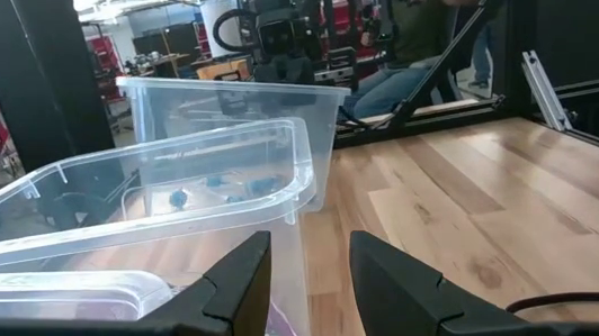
Input: delta depth point (400,41) vs the shiny blue candy at (215,182)?
Output: 61.9 in behind.
Input: Find the depth of point (76,93).
Output: 112.7 in from the camera.
Input: What's the distance from my viewpoint to point (535,123)?
Output: Depth: 25.5 in.
Input: How far does point (252,17) lie from the point of view of this shot?
Output: Depth: 18.4 in.
Input: farther from camera: point (65,88) than point (97,281)?
Output: yes
